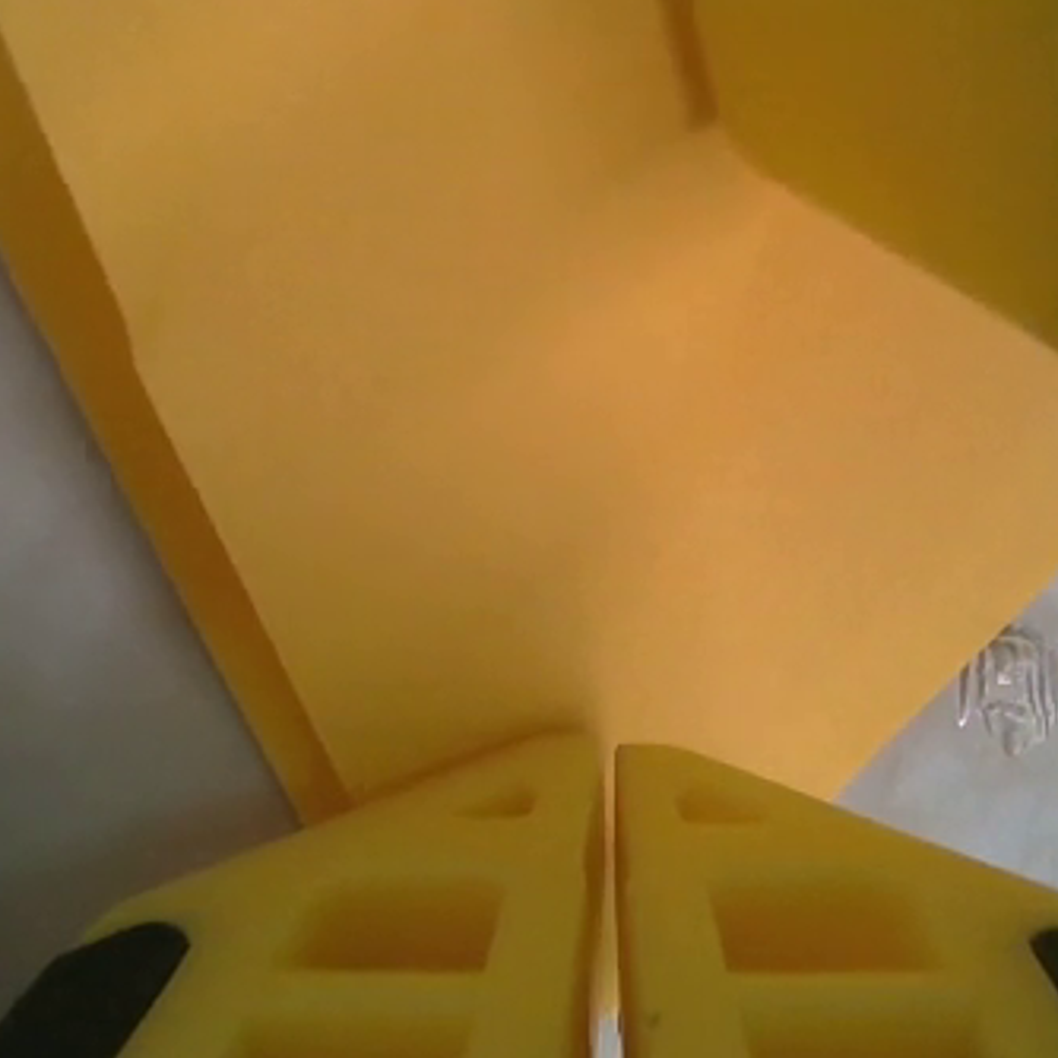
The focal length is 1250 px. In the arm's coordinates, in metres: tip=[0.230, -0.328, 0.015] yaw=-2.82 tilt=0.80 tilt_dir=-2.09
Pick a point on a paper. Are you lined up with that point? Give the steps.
Paper: at (565, 432)
Spot straight below the gripper: (583, 791)
Error right in the image ≈ -0.004 m
Error up in the image ≈ 0.028 m
Image right, in the arm's axes = (cos(yaw), sin(yaw)) = (cos(-2.82), sin(-2.82)) = (-0.949, -0.316)
Image up, in the arm's axes = (-sin(yaw), cos(yaw)) = (0.316, -0.949)
Move = error right × image right + error up × image up = -0.004 × (-0.949, -0.316) + 0.028 × (0.316, -0.949) = (0.013, -0.025) m
New position = tip + move = (0.230, -0.328) + (0.013, -0.025) = (0.243, -0.353) m
Length of the move = √(0.013² + (-0.025)²) = 0.028 m
Lined up (within 0.02 m)? 0.028 ≥ 0.02, so no
